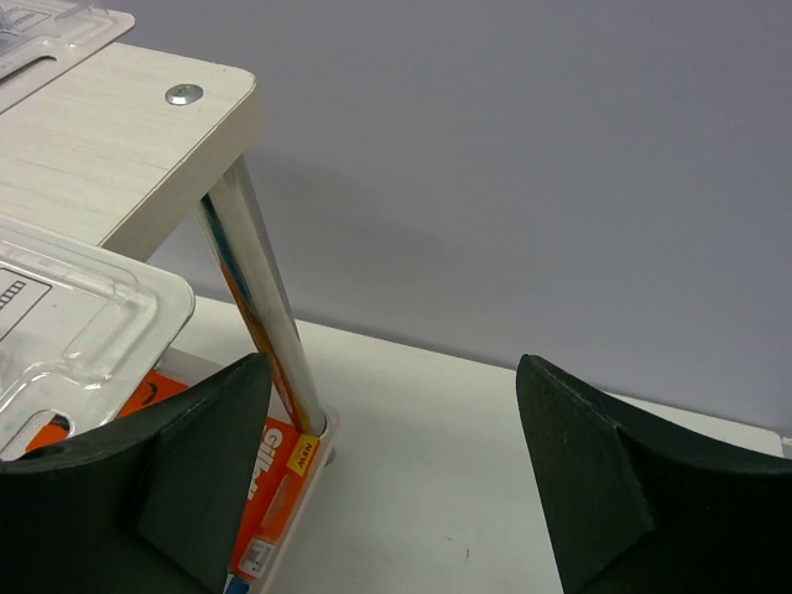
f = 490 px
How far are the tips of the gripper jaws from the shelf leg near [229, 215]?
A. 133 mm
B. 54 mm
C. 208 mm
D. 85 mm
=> D. 85 mm
